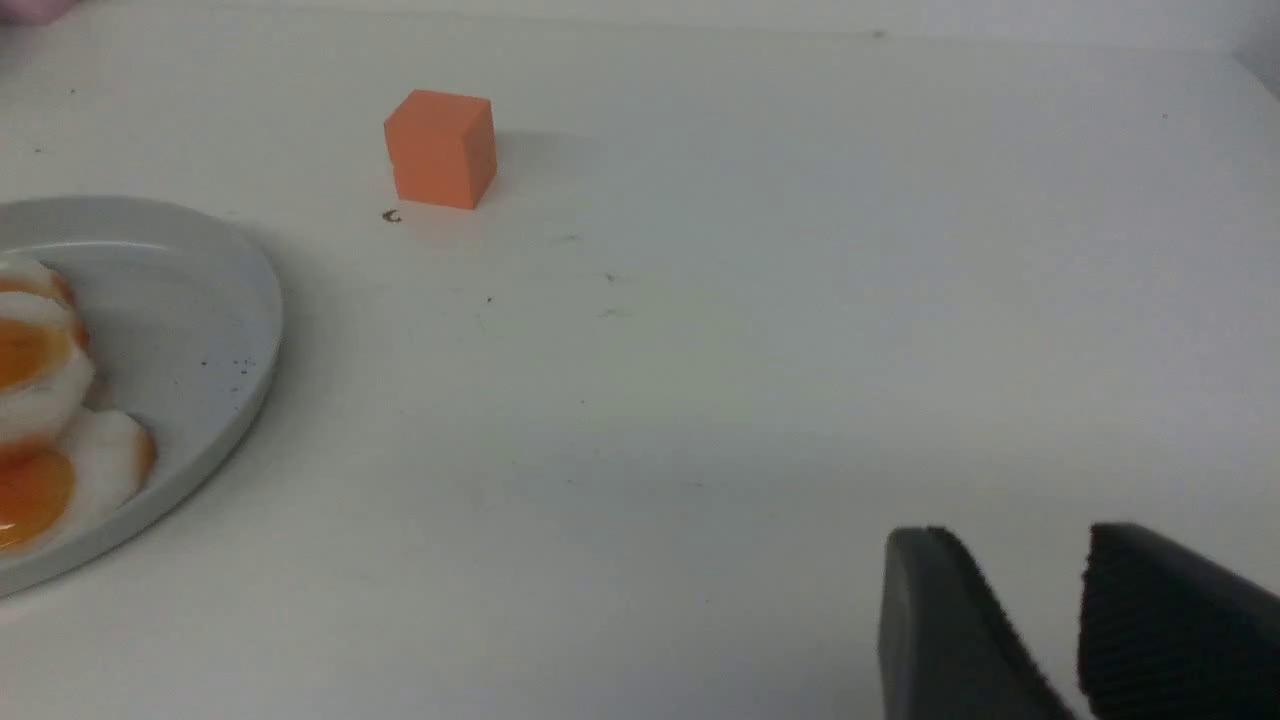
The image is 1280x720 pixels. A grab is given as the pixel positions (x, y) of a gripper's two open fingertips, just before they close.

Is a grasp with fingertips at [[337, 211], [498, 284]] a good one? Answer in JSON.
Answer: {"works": false, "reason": "misses"}

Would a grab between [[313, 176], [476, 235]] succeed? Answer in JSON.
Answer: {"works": false, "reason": "slips"}

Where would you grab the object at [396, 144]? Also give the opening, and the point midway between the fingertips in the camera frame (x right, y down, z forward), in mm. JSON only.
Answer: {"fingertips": [[384, 158], [507, 178]], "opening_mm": 59, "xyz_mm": [-96, -94, 410]}

